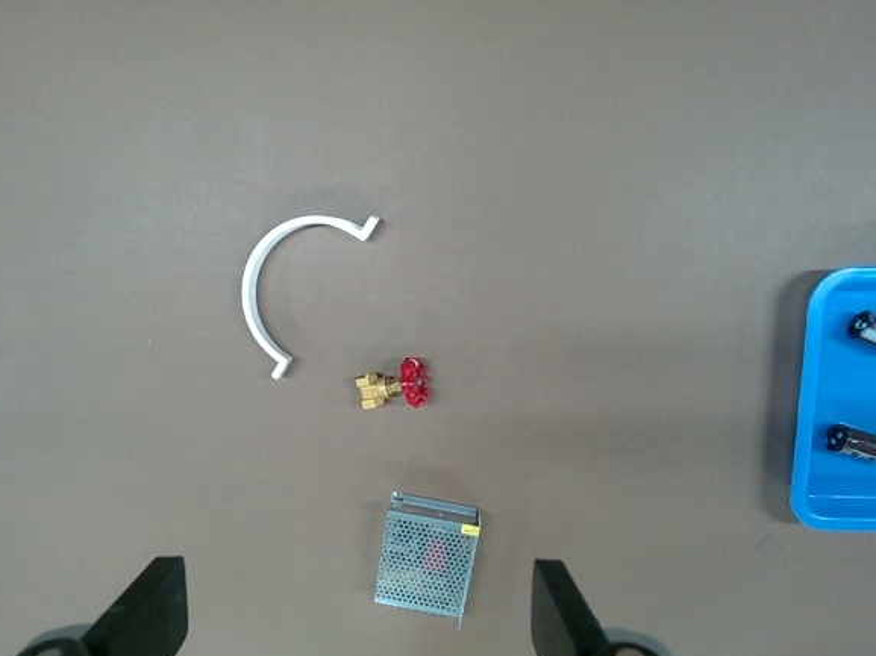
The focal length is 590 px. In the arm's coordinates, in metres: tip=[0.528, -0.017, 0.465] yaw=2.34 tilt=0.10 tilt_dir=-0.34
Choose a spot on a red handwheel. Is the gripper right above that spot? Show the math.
Red handwheel: pixel (416, 390)
Where the gripper would land: (425, 371)
Gap right in the picture ≈ -0.009 m
Gap up in the picture ≈ -0.016 m
Picture right, in the arm's axes = (cos(yaw), sin(yaw)) = (cos(2.34), sin(2.34)) = (-0.696, 0.718)
Picture up, in the arm's axes = (-sin(yaw), cos(yaw)) = (-0.718, -0.696)
Move = gap right * picture right + gap up * picture up = -0.009 * (-0.696, 0.718) + (-0.016) * (-0.718, -0.696) = (0.018, 0.005) m
Target = tip + move = (0.528, -0.017) + (0.018, 0.005) = (0.546, -0.012) m
Distance to move = sqrt(0.018^2 + 0.005^2) = 0.019 m
Lined up (within 0.02 m)? 0.019 < 0.02, so yes
